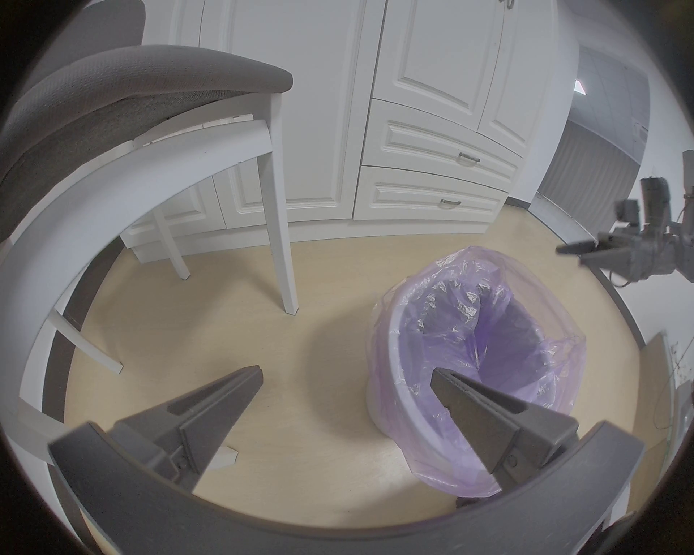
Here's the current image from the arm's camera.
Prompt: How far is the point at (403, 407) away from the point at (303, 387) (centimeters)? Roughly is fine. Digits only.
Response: 26

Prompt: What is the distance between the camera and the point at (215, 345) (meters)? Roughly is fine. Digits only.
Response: 0.35

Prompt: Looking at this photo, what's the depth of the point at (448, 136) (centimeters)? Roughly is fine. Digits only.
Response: 46

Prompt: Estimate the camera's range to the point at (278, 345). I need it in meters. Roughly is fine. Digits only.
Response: 0.38

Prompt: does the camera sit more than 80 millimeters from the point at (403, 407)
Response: yes

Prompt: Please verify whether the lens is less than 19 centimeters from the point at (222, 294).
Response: no

